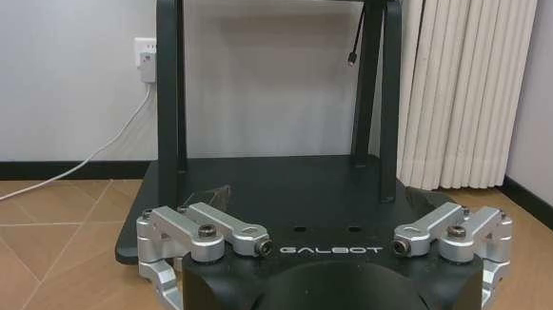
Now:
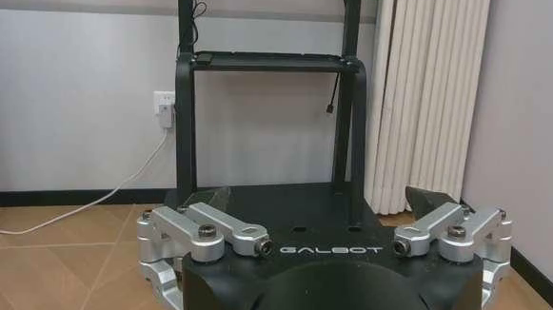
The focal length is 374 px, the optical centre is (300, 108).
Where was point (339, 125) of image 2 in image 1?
[362, 79]
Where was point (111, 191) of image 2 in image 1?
[80, 163]
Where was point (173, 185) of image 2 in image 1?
[155, 156]
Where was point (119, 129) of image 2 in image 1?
[92, 85]
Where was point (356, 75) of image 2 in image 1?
[388, 7]
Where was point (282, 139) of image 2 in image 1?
[291, 100]
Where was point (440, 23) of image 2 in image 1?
out of view
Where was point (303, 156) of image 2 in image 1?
[316, 122]
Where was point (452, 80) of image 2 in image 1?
[502, 23]
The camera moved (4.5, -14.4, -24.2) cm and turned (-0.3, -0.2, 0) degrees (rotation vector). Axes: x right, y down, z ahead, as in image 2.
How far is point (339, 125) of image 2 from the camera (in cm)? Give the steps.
Same point in image 1: (362, 79)
Lens distortion: small
Corrected for the turn = (362, 79) rotated by (0.3, 0.2, 0) degrees = (363, 77)
Parallax in y = 77 - 125 = -48 px
Pixels from centre = 77 - 108 = -31 px
Depth = (focal length × move down - pixels from centre × move ahead) / parallax = (374 × (-14.4) - (-31) × (-24.2)) / (-48) = (-5385.6 - 750.2) / (-48) = -6135.8 / (-48) = 127.8 cm
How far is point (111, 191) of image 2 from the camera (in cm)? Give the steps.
Same point in image 1: (80, 163)
Lens distortion: small
Corrected for the turn = (80, 163) rotated by (0.3, 0.2, 0) degrees = (82, 161)
Parallax in y = 161 - 191 = -30 px
Pixels from centre = 161 - 108 = 53 px
Depth = (focal length × move down - pixels from centre × move ahead) / parallax = (374 × (-14.4) - 53 × (-24.2)) / (-30) = (-5385.6 - (-1282.6)) / (-30) = -4103 / (-30) = 136.8 cm
